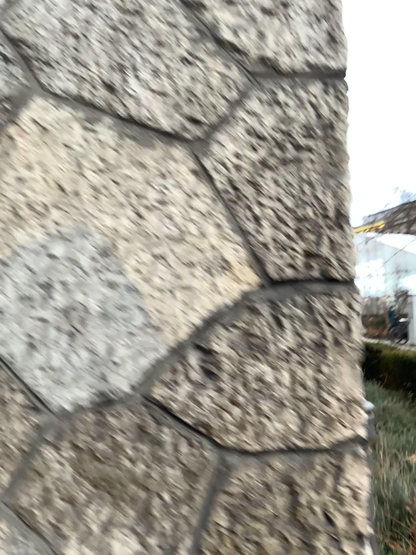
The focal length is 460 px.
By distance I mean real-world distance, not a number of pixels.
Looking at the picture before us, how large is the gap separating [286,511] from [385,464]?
219cm

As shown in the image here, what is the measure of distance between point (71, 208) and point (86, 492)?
0.54 m

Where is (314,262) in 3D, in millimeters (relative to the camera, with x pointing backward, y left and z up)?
(-910, -210, 18)

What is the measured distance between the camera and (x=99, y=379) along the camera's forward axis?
88 centimetres

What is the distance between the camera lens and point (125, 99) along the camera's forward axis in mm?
932

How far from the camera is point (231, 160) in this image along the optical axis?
3.03 feet

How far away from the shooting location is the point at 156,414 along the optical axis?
2.86ft

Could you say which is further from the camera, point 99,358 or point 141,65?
point 141,65

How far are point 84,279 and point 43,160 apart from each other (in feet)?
0.83

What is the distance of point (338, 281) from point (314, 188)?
0.19m

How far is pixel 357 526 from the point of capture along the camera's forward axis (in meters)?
0.87

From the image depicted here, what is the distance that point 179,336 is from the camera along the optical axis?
89 centimetres

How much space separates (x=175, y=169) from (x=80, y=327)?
359 mm

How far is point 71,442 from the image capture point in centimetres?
86

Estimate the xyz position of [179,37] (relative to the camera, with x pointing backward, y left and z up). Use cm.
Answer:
(-94, 6, 48)

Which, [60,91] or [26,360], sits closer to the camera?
[26,360]

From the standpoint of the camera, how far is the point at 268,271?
907 millimetres

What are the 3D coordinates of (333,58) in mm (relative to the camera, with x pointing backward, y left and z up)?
(-949, -259, 436)

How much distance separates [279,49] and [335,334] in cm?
59

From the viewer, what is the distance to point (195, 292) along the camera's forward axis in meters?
0.90

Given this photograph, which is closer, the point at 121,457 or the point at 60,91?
the point at 121,457
